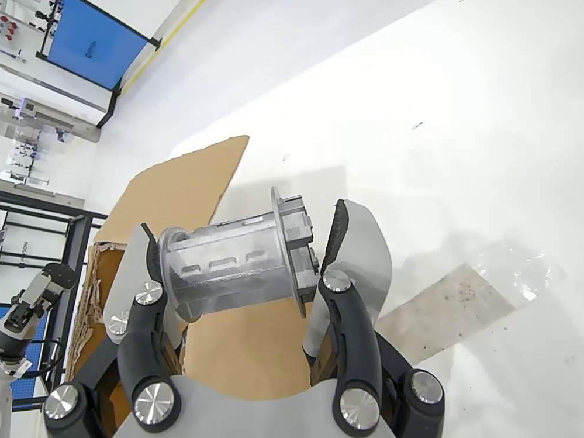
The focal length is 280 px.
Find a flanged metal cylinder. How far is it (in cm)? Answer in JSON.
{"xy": [237, 271], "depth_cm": 11.2}
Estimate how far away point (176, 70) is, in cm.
279.3
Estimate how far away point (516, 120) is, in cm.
21.8
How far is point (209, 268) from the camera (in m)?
0.112
